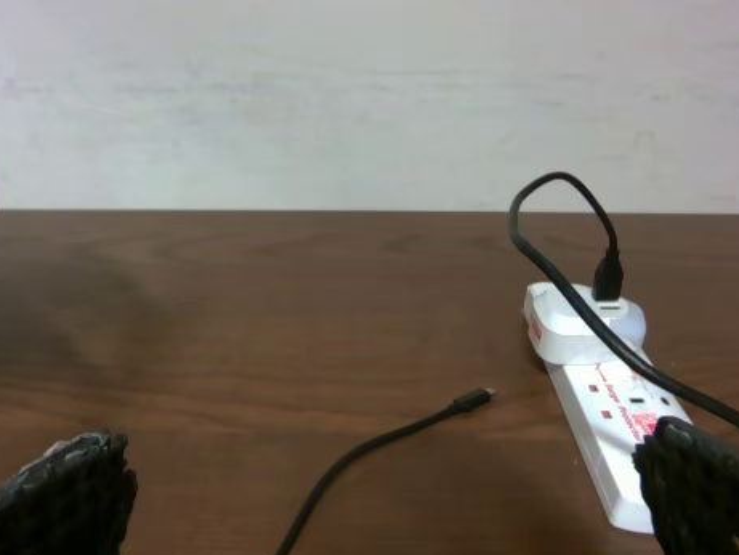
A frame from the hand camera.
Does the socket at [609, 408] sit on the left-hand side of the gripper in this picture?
no

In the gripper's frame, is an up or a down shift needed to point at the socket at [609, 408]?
down

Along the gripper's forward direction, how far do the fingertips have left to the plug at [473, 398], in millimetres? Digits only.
206

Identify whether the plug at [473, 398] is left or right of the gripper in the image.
right

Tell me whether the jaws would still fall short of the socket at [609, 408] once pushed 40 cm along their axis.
no

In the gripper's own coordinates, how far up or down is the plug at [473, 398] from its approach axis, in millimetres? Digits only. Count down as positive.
135

